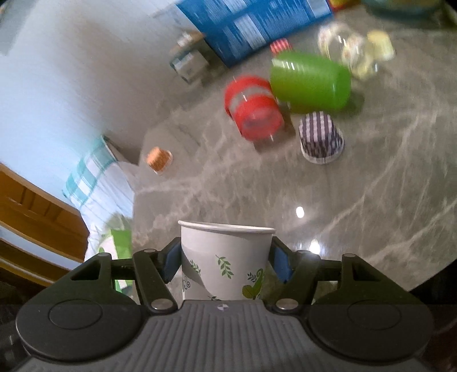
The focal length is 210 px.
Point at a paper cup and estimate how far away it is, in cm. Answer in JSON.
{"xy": [224, 261], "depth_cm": 10.4}
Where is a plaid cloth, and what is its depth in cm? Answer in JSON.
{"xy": [81, 182], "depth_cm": 80.9}
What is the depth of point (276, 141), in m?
0.253
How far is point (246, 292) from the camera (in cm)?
10.9
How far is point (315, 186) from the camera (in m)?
0.196
